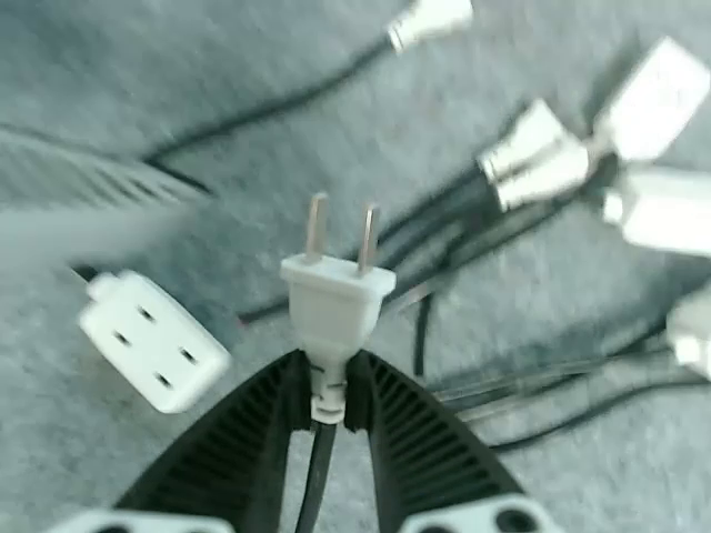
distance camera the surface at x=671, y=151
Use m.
The depth is 0.223m.

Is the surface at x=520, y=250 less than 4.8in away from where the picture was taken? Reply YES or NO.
NO

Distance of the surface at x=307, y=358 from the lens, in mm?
I'd say 128mm.

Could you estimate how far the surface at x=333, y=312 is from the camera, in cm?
I'd estimate 12.4cm.

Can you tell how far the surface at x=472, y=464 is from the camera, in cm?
It's 8.9cm away.

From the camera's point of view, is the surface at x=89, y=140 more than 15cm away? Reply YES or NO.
YES

